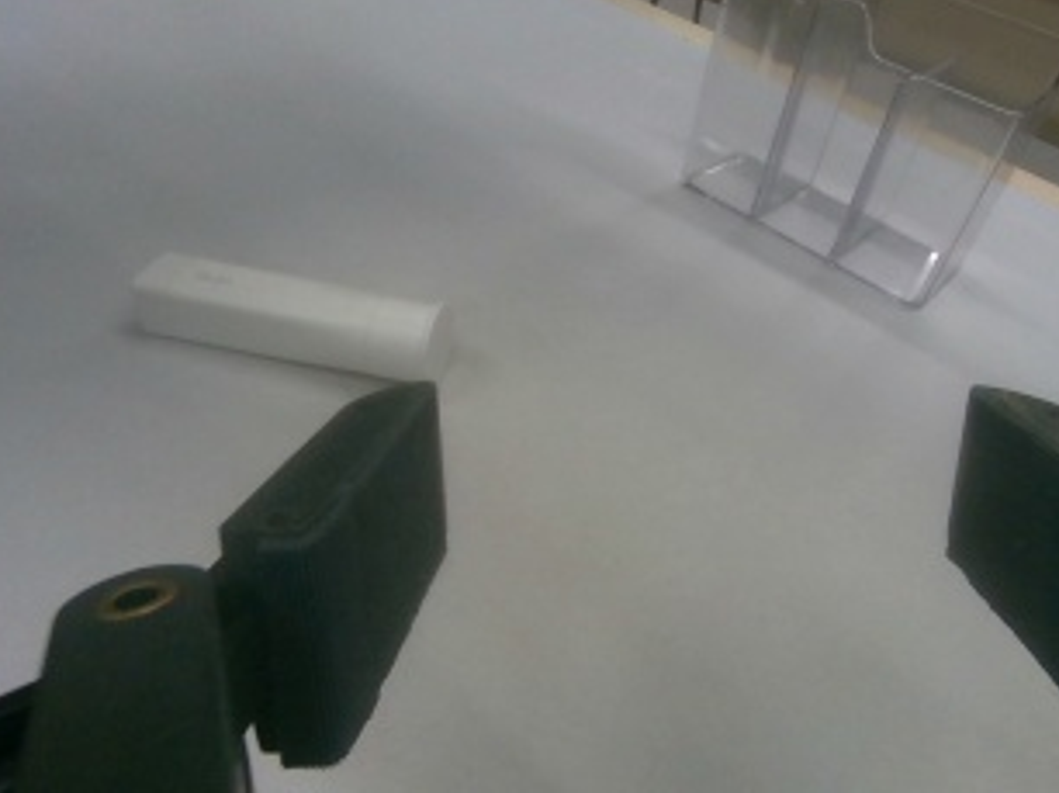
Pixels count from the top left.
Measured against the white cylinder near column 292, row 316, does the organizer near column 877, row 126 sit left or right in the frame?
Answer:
right
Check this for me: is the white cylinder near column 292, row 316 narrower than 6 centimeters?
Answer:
yes
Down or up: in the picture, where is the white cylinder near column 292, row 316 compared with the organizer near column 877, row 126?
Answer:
down
